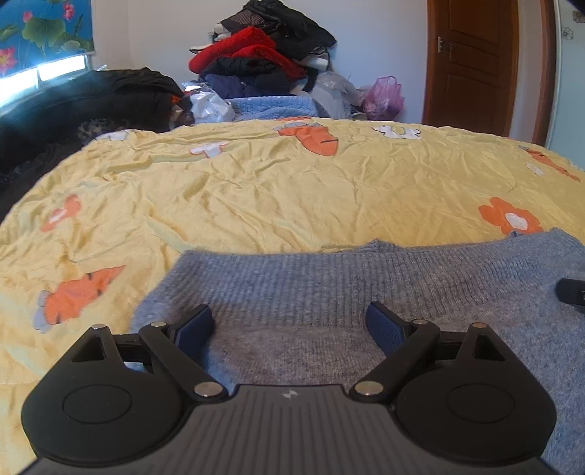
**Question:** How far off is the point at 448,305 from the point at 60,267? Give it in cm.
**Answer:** 31.8cm.

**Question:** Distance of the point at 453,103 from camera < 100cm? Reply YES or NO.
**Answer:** NO.

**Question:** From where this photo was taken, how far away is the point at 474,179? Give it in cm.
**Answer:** 31.3cm.

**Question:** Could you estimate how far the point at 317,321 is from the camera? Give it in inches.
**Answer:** 5.5in.

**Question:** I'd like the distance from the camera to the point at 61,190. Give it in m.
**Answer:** 0.330m.

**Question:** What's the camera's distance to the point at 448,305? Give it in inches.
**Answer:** 5.6in.

